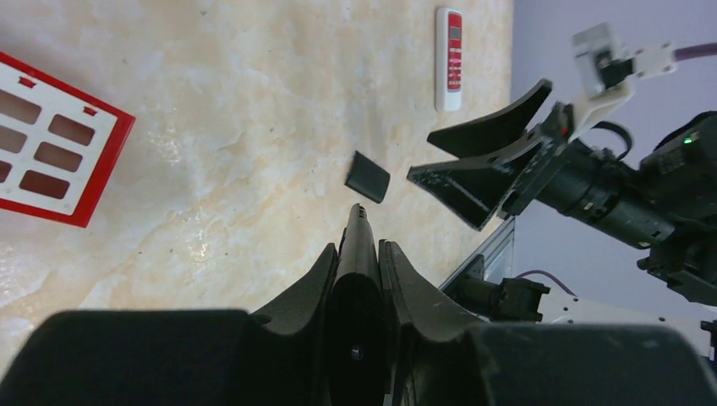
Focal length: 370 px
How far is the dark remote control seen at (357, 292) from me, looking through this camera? 8.8 cm
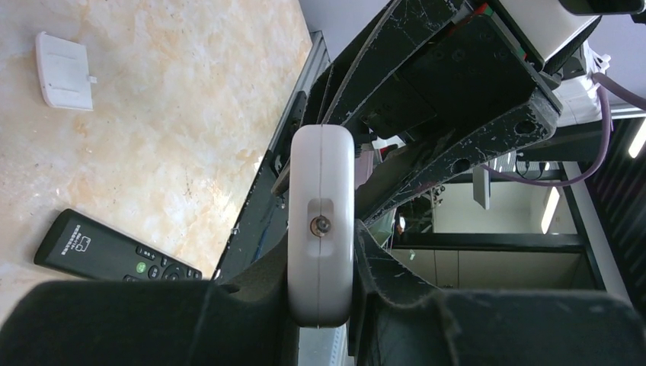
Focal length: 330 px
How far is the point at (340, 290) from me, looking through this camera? 8.4 cm
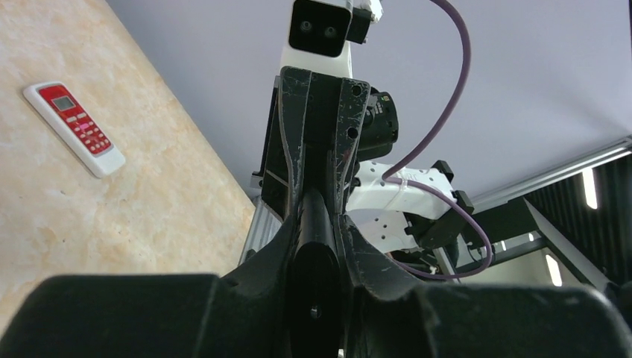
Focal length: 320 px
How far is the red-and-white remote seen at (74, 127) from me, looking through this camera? 41.2 cm
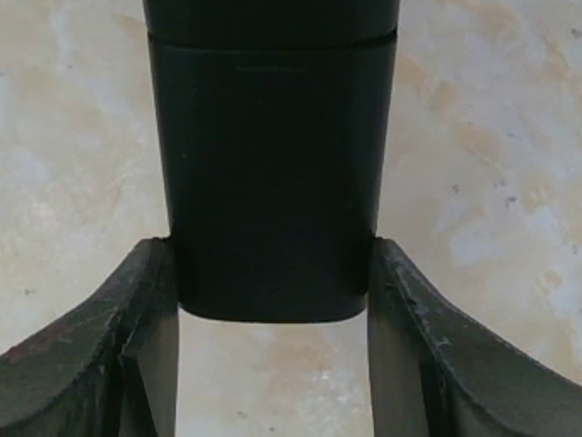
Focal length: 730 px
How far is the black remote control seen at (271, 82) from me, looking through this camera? 11.5 cm
